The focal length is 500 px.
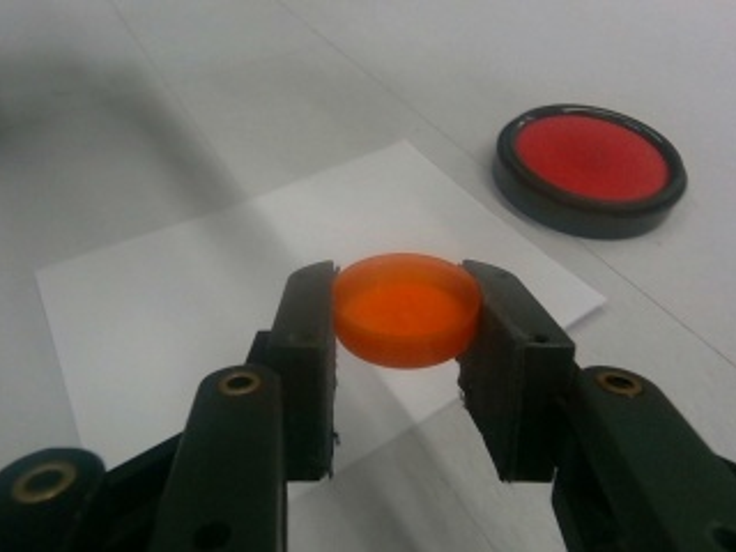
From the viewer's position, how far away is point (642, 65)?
0.866 ft

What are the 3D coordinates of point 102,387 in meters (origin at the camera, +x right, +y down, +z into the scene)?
(-0.073, 0.031, 0.135)

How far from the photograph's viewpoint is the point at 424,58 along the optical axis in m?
0.26

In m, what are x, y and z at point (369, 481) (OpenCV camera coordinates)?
(0.000, 0.050, 0.121)

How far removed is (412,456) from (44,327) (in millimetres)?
115

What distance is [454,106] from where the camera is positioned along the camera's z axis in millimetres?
234

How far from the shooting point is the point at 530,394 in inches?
2.67

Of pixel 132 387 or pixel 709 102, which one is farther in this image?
pixel 709 102

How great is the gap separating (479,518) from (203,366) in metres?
0.08

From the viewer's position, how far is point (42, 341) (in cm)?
14.3

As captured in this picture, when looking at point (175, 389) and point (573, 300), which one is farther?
point (573, 300)

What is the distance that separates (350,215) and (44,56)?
202 millimetres

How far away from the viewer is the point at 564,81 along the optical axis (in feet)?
0.82

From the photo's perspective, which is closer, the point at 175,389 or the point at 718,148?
the point at 175,389

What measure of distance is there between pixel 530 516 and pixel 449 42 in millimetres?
245

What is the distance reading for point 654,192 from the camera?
0.583ft

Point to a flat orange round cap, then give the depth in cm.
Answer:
[408,307], 8.1 cm

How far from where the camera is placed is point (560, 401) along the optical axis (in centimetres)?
6.7
